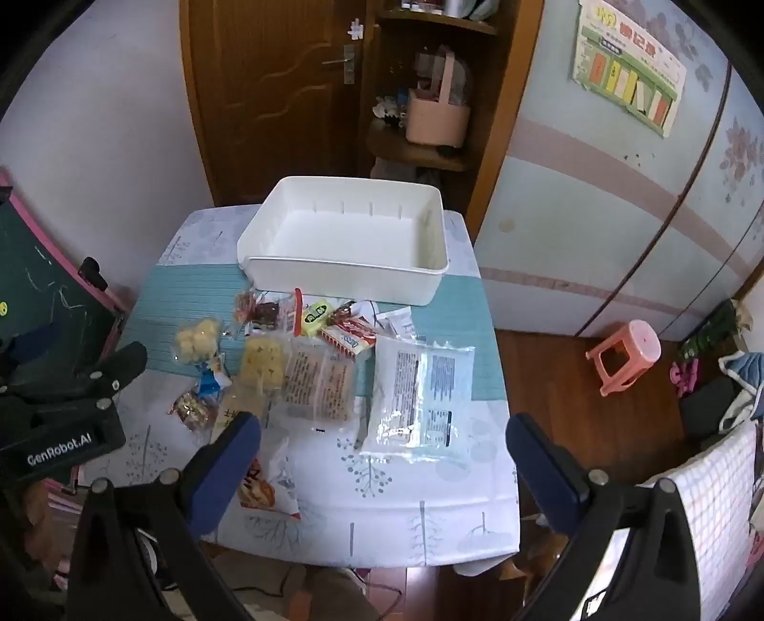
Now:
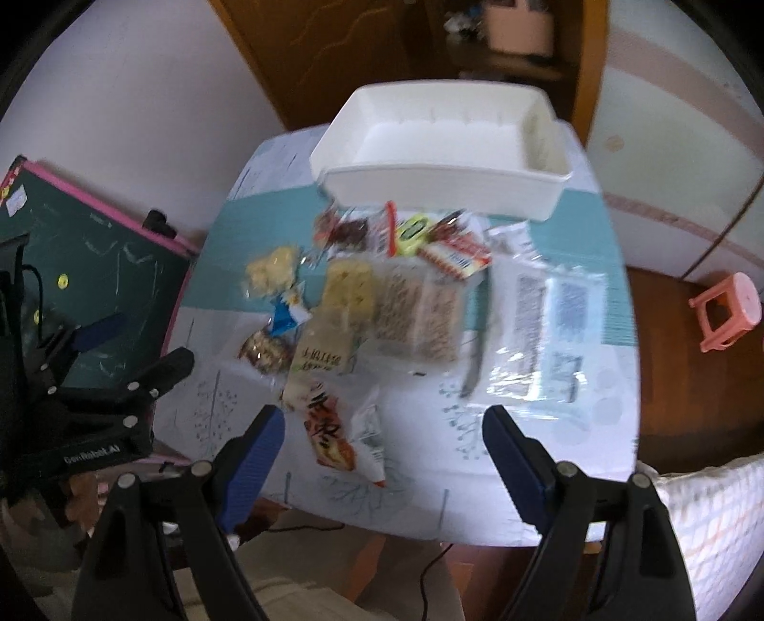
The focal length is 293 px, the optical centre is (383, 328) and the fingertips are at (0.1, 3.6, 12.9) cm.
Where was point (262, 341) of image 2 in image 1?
[191, 401]
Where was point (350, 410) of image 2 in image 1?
[267, 456]
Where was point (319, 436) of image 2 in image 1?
[244, 479]
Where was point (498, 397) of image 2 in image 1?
[385, 446]
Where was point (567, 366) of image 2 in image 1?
[439, 419]
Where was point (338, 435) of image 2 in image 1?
[259, 477]
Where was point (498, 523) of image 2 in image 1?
[402, 548]
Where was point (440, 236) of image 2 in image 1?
[336, 321]
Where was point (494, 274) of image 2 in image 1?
[378, 352]
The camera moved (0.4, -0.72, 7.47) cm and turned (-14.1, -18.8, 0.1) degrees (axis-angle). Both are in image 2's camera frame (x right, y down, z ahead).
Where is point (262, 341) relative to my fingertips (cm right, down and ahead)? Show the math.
In image 1: (191, 401)
Lens distortion: too large to triangulate
Estimated depth ≈ 29.9 cm
Right of the camera ≈ -13.1 cm
Down from the camera ≈ 1.4 cm
Offset = (right, down, depth) − fingertips = (-13.1, 1.4, 29.9) − (0.1, 3.6, 12.9) = (-13.2, -2.2, 17.0) cm
Between the fingers? no
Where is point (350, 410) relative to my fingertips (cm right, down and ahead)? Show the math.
In image 1: (267, 456)
Lens distortion: too large to triangulate
Estimated depth ≈ 22.6 cm
Right of the camera ≈ -2.7 cm
Down from the camera ≈ 6.5 cm
Offset = (right, down, depth) − fingertips = (-2.7, 6.5, 22.6) − (0.1, 3.6, 12.9) = (-2.8, 2.9, 9.7) cm
Between the fingers? no
